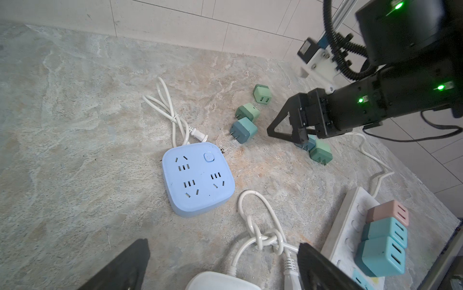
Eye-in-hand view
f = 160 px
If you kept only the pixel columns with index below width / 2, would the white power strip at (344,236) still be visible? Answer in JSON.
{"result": "no"}
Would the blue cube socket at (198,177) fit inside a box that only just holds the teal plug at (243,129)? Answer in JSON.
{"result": "no"}
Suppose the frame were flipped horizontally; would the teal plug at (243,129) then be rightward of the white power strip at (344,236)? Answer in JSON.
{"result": "yes"}
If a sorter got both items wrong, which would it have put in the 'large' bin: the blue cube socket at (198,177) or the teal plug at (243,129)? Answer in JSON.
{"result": "the teal plug"}
